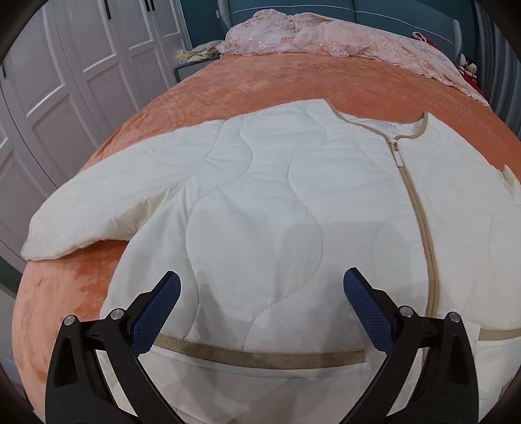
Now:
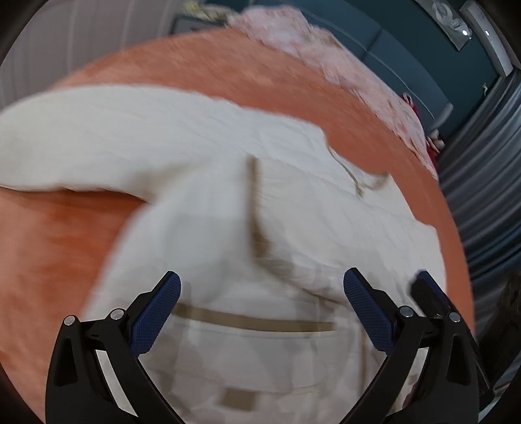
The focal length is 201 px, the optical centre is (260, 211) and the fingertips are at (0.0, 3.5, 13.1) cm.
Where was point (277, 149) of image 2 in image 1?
[262, 141]
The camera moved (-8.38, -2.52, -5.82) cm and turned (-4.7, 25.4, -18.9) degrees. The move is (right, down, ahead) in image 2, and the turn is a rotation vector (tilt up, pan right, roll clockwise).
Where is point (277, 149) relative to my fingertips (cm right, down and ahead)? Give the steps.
Match in image 1: (262, 141)
Lens distortion: small
Without the rotation = (262, 141) rotated by (4.7, -25.4, 18.9) degrees = (197, 105)
Parallax in x = 197 - 277 = -80 px
Pixels from centre = 197 - 260 = -63 px
Depth = (focal length * move right - pixels from centre * move ahead) / parallax = (201 * (-8.38) - (-63) * (-5.82)) / (-80) = (-1684.38 - 366.66) / (-80) = -2051.04 / (-80) = 25.6 cm
Right of the camera ~ 2.2 cm
Down from the camera ~ -8.2 cm
From the fingertips = (right, down, depth) - fingertips = (2.2, -8.2, 25.6) - (0.0, 3.5, 13.1) = (2.2, -11.7, 12.5) cm
Between the fingers? no
